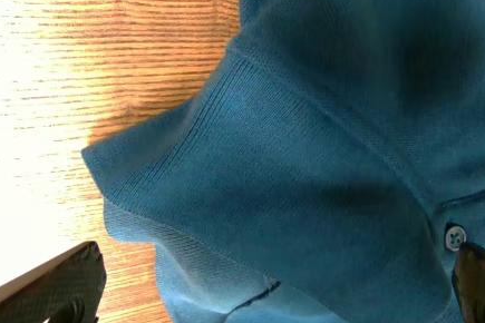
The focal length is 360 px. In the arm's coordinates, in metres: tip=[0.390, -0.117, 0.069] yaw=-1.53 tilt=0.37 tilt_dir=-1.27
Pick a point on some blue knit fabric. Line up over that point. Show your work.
Blue knit fabric: at (416, 101)
Going straight down, the gripper lands at: (240, 189)
Gap right in the image ≈ 0.066 m
Gap up in the image ≈ 0.028 m
Image right, in the arm's axes = (cos(yaw), sin(yaw)) = (cos(-1.53), sin(-1.53)) = (0.041, -0.999)
Image up, in the arm's axes = (-sin(yaw), cos(yaw)) = (0.999, 0.041)
Move = gap right × image right + gap up × image up = 0.066 × (0.041, -0.999) + 0.028 × (0.999, 0.041) = (0.031, -0.065) m
Target = tip + move = (0.390, -0.117) + (0.031, -0.065) = (0.421, -0.182) m
Distance to move = √(0.031² + (-0.065)²) = 0.072 m
Lined up to begin with (within 0.02 m)? 0.072 ≥ 0.02, so no
